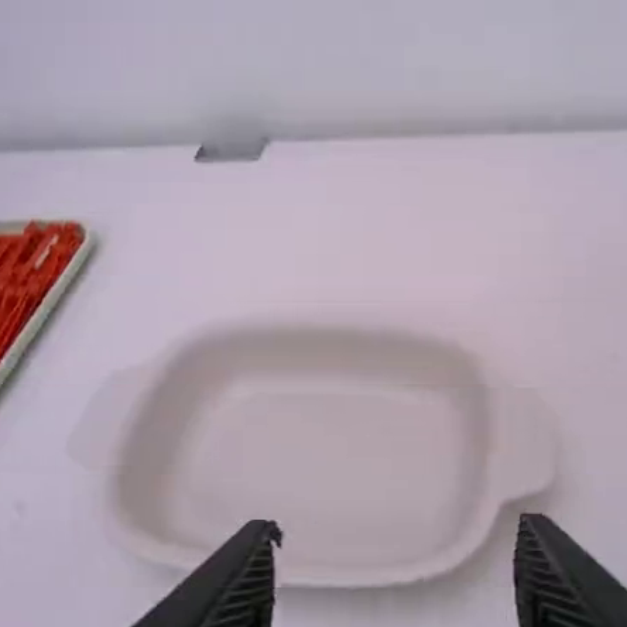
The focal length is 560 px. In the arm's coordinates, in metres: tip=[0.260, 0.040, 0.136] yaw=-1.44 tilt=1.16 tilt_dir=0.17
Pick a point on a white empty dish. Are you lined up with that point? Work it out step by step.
White empty dish: at (317, 444)
Where the gripper would land if it went straight down: below the picture
Gap right in the picture ~ -0.062 m
Gap up in the picture ~ 0.125 m
Picture right, in the arm's axes = (cos(yaw), sin(yaw)) = (cos(-1.44), sin(-1.44)) = (0.130, -0.991)
Picture up, in the arm's axes = (-sin(yaw), cos(yaw)) = (0.991, 0.130)
Move = gap right * picture right + gap up * picture up = -0.062 * (0.130, -0.991) + 0.125 * (0.991, 0.130) = (0.116, 0.078) m
Goal = tip + move = (0.260, 0.040) + (0.116, 0.078) = (0.376, 0.118) m
Distance to move = sqrt(0.116**2 + 0.078**2) = 0.140 m
Lined up (within 0.02 m)? 0.140 >= 0.02, so no
